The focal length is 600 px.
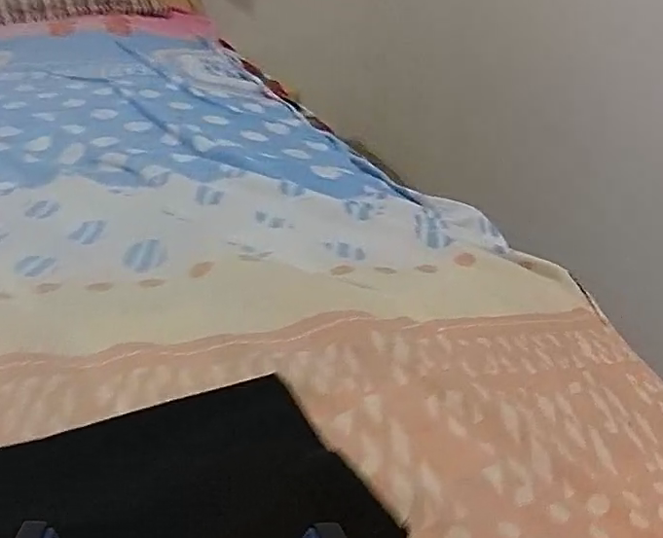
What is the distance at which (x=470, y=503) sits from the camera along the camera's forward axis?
0.748ft

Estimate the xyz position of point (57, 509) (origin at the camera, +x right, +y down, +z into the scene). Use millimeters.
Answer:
(-104, 93, 200)

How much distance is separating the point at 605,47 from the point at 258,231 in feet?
3.395

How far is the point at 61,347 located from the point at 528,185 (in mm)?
1300

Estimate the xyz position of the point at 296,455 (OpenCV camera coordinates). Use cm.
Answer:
(-1.3, 7.6, 23.8)

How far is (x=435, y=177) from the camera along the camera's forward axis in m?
1.750

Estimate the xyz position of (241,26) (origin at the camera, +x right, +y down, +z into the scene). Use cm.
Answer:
(-23.9, -77.2, 177.4)

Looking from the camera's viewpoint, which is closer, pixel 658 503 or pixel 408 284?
pixel 658 503

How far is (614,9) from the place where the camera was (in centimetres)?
105.6

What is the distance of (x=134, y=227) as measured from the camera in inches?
16.55

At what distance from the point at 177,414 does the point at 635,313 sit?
1.126 metres

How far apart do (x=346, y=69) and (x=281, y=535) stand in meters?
1.951

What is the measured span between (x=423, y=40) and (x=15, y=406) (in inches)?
65.59

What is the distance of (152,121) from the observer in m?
0.635

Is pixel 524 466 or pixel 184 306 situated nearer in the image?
pixel 524 466

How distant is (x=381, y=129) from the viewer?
1.964m

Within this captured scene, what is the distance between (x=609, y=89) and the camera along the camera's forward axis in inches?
44.01

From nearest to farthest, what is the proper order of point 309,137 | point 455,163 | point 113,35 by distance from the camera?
1. point 309,137
2. point 113,35
3. point 455,163

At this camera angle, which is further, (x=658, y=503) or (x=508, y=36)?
(x=508, y=36)

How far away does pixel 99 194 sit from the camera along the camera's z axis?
46.1cm

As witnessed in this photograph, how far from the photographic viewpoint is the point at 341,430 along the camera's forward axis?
0.867 feet

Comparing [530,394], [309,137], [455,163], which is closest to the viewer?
[530,394]

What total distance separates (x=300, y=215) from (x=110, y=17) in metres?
1.016
